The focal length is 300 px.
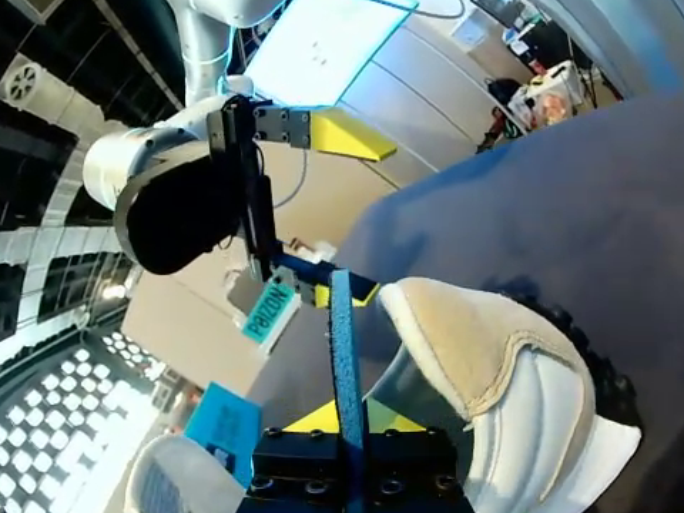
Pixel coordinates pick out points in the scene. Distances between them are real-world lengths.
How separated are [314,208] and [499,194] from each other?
6.287 feet

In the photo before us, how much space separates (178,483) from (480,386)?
0.411ft

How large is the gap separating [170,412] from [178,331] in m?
2.275

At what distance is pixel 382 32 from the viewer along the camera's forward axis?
4.661 feet

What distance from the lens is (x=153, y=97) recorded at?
388.2 centimetres

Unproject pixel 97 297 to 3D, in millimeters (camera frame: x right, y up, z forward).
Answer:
(-4834, -648, 4458)

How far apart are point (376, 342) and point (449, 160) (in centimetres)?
227.9

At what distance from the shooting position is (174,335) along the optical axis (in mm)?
2249

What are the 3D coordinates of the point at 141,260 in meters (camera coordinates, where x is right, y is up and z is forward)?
(-0.119, 0.001, 0.151)

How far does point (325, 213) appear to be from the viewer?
217.7 centimetres

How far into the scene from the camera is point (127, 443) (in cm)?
362.9

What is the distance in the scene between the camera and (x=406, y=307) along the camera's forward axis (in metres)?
0.079

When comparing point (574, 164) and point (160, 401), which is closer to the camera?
point (574, 164)

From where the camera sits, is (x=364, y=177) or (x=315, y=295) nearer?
(x=315, y=295)

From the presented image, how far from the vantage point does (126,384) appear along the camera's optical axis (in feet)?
12.675

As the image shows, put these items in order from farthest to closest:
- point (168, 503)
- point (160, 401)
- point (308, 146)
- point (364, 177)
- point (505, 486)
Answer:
point (160, 401)
point (364, 177)
point (308, 146)
point (168, 503)
point (505, 486)

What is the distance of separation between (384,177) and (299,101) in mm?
842

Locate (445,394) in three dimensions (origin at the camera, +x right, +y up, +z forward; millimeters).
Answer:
(25, -33, 65)

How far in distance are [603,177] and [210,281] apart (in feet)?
7.999

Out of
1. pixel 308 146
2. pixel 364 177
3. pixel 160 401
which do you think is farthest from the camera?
pixel 160 401

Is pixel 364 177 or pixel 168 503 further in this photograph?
pixel 364 177

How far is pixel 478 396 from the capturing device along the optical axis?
0.062 meters

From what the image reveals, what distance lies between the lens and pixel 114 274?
4.611m
